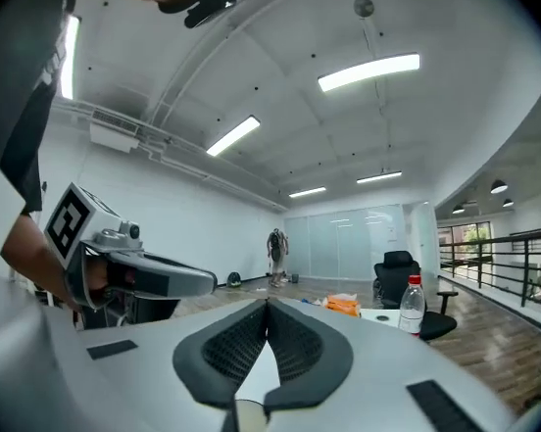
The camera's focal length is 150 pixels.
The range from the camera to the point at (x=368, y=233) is 4.4m.
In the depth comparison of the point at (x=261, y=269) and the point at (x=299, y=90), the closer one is the point at (x=299, y=90).
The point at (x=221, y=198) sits 4.3m from the camera.
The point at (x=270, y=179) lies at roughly 5.6m from the camera.
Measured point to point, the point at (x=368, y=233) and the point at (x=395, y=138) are 3.0m apart.
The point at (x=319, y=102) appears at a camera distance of 2.5m.
